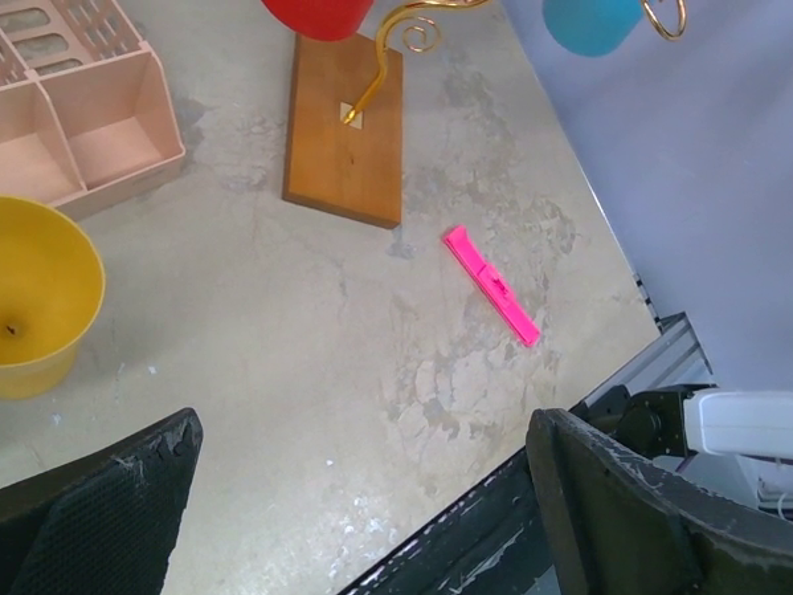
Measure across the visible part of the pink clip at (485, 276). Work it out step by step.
True span ≈ 15.9 cm
Edges: (451, 231), (535, 342)
Span in pixels = √((535 − 451)² + (342 − 231)²) = 139 px
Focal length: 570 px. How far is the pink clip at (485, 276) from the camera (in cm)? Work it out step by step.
Depth = focal length × true span / span in pixels = 570 × 15.9 / 139 = 65.2 cm
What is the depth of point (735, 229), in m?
0.727
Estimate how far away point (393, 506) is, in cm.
51.7
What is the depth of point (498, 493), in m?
0.578
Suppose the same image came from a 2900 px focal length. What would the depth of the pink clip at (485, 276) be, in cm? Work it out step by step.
Depth = focal length × true span / span in pixels = 2900 × 15.9 / 139 = 331.7 cm
